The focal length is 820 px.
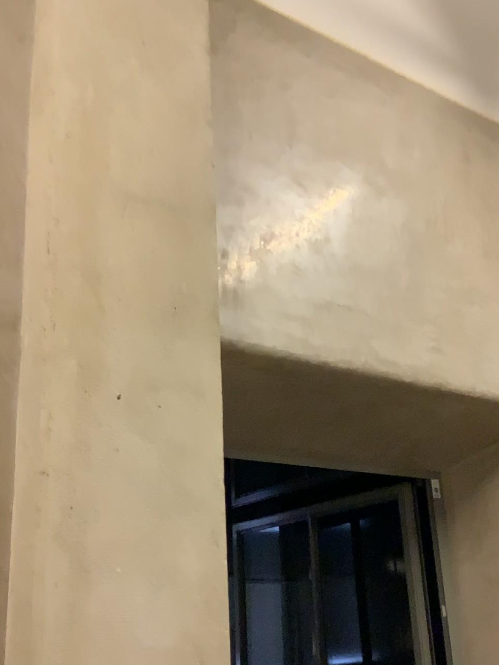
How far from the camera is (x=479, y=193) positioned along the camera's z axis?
388 centimetres

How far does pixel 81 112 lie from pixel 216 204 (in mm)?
609

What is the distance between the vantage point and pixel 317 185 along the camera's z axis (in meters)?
3.24

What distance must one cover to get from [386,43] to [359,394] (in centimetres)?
171

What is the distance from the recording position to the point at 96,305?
226 centimetres

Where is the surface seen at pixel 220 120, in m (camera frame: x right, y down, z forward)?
(-0.10, -0.77, 3.04)

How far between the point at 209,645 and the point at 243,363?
1019mm

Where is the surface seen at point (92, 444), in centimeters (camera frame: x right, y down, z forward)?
(-40, 29, 210)

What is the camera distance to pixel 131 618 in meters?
1.99

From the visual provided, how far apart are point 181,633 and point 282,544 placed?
2.62m

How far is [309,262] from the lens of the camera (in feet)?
10.0

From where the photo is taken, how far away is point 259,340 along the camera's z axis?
9.19ft

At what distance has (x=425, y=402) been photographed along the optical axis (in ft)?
10.8

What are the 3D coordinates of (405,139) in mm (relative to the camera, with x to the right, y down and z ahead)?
(694, -854, 3666)

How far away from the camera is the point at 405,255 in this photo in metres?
3.40

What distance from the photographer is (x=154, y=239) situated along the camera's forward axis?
243cm
